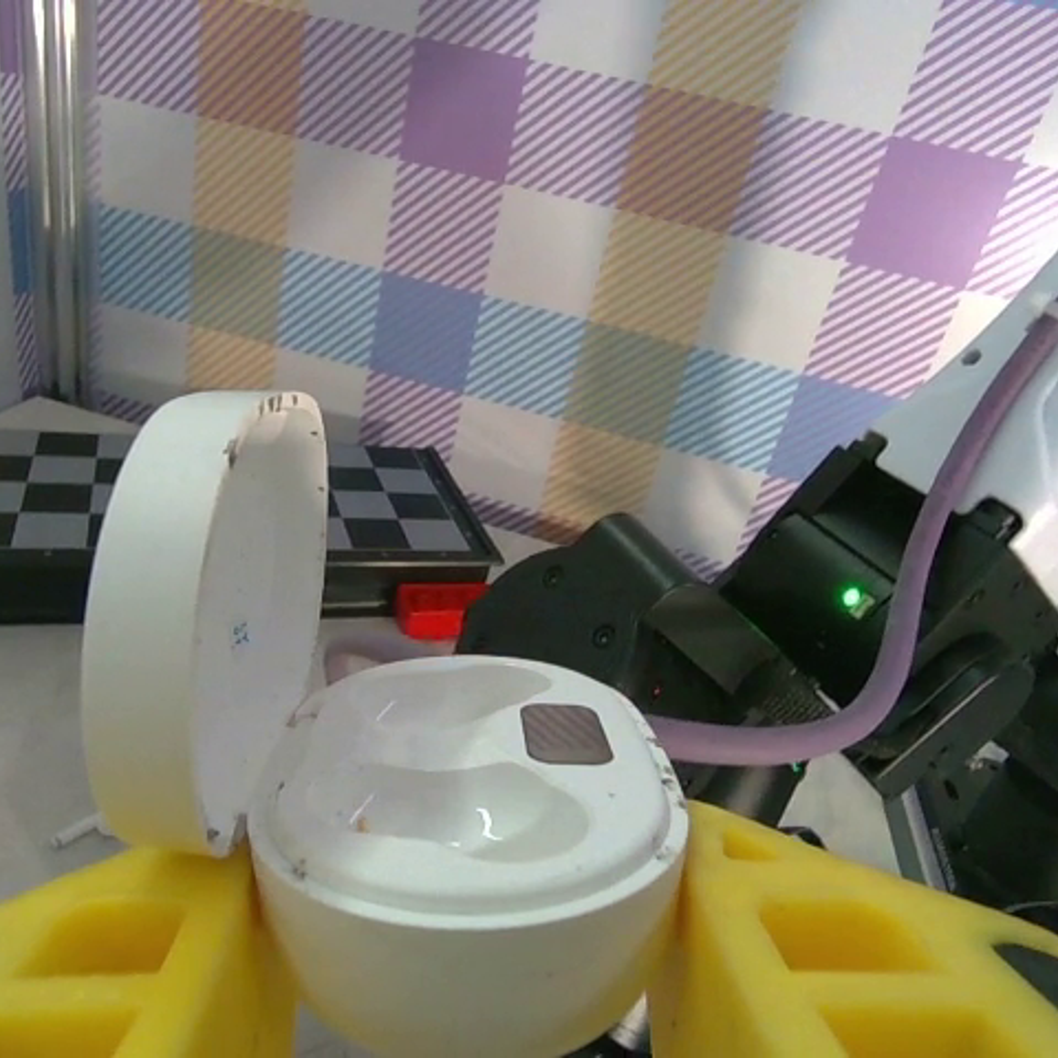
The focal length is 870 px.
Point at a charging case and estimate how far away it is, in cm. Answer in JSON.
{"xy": [459, 827], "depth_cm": 7.0}
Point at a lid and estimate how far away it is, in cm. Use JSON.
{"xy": [208, 556], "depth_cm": 5.9}
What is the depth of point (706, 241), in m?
0.657
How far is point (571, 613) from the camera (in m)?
0.220
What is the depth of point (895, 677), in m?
0.210
